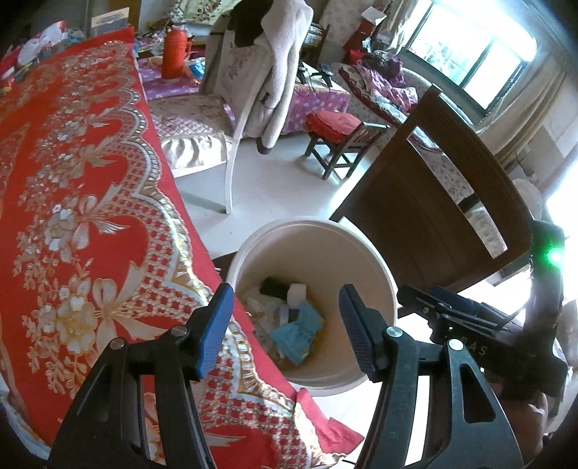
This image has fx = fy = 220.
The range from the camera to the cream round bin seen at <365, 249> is 37.2 cm.
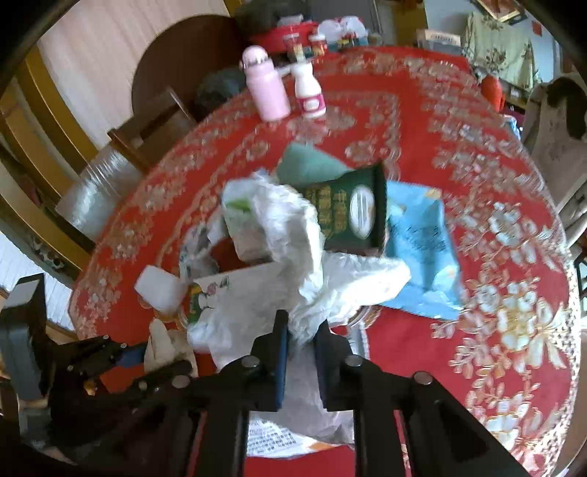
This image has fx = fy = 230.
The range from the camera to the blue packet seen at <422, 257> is 15.2 cm.
